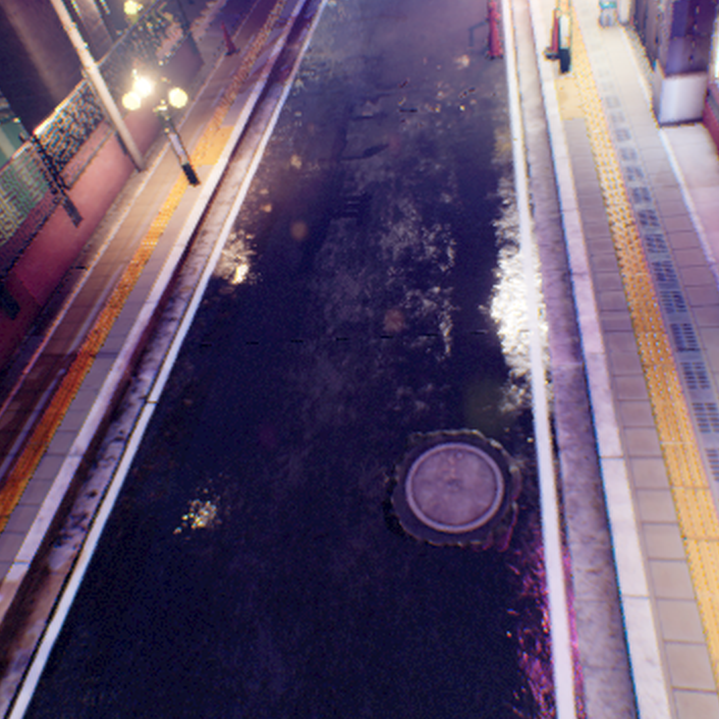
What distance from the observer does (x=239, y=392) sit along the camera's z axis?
29.3ft

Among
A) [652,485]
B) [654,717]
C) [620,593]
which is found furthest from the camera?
[652,485]

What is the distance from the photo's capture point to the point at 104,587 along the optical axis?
7.53 metres

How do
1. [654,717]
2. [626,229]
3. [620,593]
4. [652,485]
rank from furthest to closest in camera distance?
1. [626,229]
2. [652,485]
3. [620,593]
4. [654,717]

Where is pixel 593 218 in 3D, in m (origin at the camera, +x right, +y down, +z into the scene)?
(3.37, -2.07, 9.31)

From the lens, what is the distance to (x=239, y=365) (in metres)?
9.26

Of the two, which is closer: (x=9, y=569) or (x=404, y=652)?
(x=404, y=652)

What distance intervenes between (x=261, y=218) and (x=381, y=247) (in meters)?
2.57

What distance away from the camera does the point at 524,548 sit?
6817 millimetres

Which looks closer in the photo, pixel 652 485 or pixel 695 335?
pixel 652 485

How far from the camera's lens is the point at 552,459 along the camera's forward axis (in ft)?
24.1

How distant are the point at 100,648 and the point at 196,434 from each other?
2555mm

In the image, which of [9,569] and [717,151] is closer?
[9,569]

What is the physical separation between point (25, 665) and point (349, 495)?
12.3 ft

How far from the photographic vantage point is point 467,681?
621cm

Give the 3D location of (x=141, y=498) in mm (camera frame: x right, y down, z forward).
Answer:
(-2669, 1626, 8182)

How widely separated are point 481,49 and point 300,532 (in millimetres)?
11489

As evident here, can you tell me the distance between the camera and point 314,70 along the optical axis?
595 inches

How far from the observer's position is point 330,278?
10.0 meters

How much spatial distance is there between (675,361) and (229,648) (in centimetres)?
564

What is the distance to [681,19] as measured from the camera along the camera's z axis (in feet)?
29.6

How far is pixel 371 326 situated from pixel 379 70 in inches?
320

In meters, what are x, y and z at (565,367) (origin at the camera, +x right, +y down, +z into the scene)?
(2.47, 0.04, 8.04)
